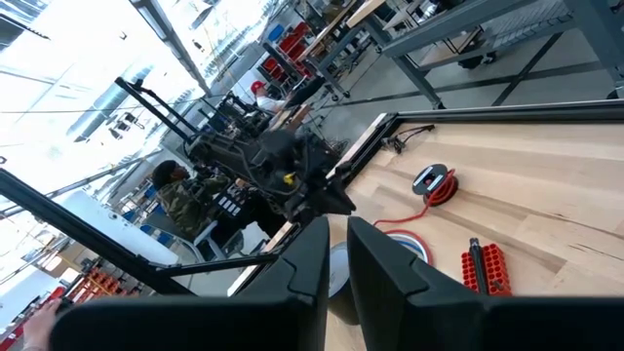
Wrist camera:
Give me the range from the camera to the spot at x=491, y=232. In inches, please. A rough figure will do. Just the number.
16
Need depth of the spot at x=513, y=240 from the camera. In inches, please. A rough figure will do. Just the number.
15
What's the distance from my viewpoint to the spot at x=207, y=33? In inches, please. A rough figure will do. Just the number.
183
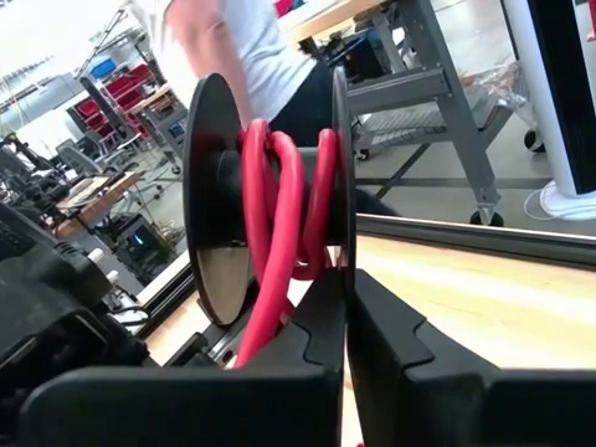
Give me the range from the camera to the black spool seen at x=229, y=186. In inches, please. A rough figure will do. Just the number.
5
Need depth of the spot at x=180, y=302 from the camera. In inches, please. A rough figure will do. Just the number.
28
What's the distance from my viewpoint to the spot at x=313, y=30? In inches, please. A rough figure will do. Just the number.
52
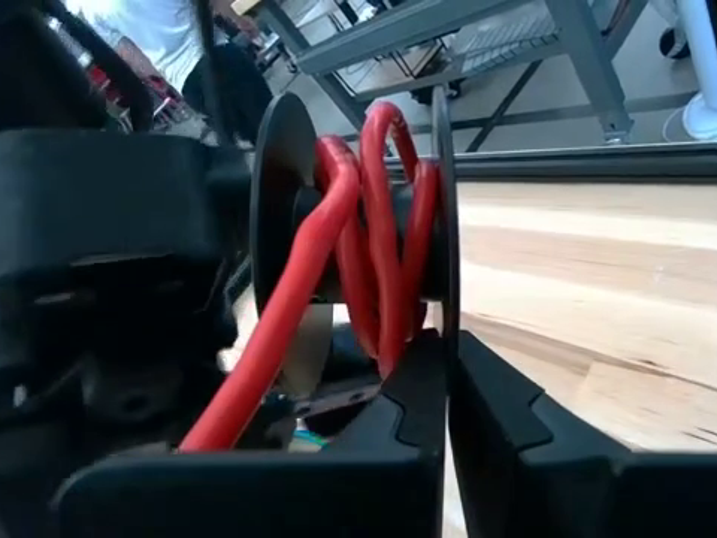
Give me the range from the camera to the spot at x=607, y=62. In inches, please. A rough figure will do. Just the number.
46
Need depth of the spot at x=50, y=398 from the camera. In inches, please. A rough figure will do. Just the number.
5
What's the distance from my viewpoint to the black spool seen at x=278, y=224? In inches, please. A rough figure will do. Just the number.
4
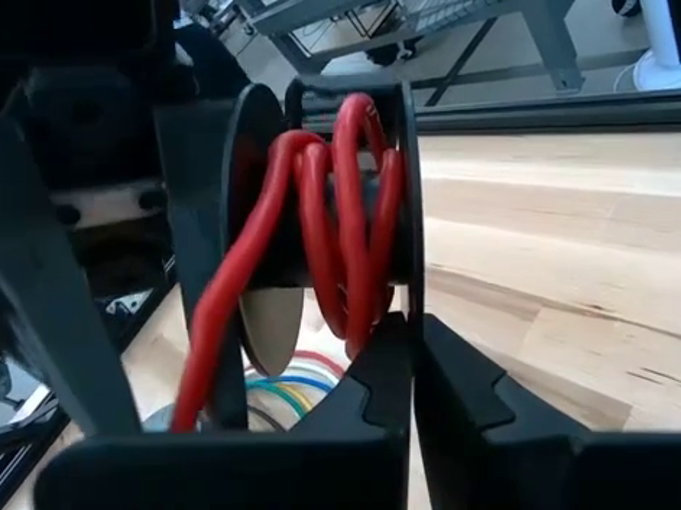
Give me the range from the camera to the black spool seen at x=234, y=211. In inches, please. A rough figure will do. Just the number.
4
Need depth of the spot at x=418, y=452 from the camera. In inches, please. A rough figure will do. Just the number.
11
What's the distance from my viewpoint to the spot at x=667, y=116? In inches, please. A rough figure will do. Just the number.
11
